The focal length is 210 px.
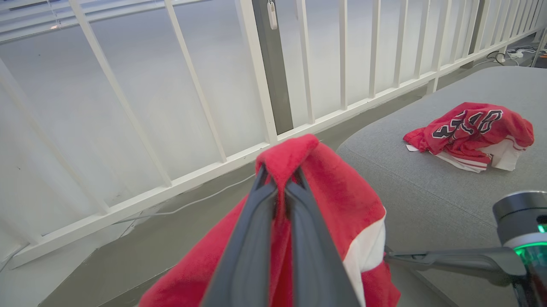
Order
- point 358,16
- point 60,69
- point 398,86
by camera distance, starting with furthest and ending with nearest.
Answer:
point 398,86 → point 358,16 → point 60,69

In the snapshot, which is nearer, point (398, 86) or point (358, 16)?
point (358, 16)

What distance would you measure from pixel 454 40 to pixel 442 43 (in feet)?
0.72

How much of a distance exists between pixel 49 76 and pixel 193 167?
0.58 metres

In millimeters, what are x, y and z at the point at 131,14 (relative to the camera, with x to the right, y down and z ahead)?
(-357, -337, 510)

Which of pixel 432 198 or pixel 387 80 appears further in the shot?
pixel 387 80

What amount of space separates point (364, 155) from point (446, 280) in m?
0.32

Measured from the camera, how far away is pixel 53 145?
49.3 cm

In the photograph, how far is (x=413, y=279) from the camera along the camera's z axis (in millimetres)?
570

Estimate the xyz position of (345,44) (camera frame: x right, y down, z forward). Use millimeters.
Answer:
(295, -416, 831)

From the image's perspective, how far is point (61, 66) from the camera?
0.62 metres

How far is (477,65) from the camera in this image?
162.1cm

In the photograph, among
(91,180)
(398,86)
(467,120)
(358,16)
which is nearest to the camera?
(467,120)

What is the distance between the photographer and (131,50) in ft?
2.29

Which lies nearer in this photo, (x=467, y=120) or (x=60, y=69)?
(x=467, y=120)

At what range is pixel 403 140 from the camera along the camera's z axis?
0.54m

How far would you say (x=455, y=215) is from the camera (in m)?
0.39

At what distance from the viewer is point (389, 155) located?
0.53m

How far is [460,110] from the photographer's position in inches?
16.11

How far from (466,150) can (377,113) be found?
0.92 meters

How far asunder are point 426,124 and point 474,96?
27.7cm

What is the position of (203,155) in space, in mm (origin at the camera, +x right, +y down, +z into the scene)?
(-327, 41, 981)

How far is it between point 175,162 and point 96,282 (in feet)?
1.61
